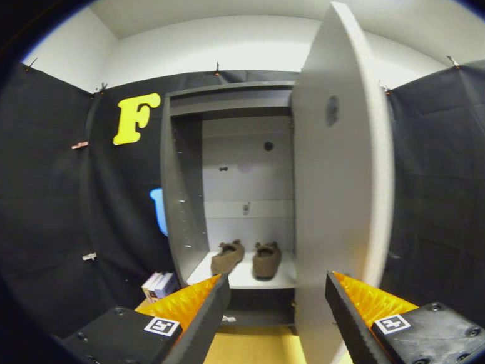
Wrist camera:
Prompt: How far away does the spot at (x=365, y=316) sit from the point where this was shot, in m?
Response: 0.067

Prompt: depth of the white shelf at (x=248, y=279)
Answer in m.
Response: 0.517

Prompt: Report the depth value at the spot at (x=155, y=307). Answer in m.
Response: 0.088

